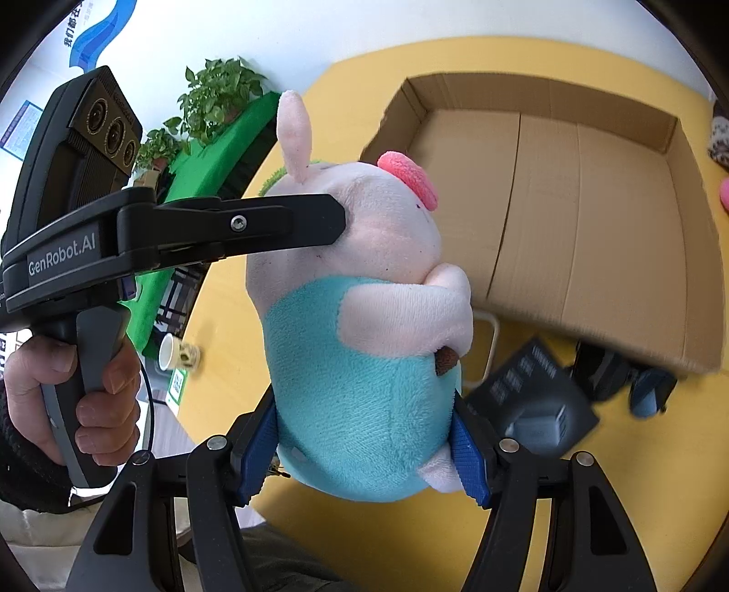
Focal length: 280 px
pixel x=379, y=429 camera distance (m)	0.09
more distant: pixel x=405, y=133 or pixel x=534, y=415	pixel x=405, y=133
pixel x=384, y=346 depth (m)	0.09
